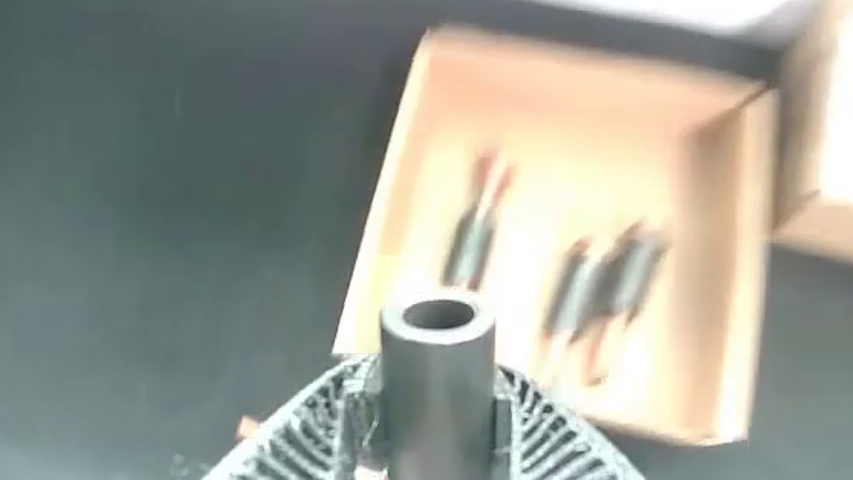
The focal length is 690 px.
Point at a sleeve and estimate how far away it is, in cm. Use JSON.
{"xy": [437, 433], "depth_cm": 11.7}
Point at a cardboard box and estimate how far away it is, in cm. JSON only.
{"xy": [577, 63], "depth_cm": 30.9}
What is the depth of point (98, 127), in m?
0.354
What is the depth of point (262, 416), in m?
0.321
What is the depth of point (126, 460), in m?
0.319
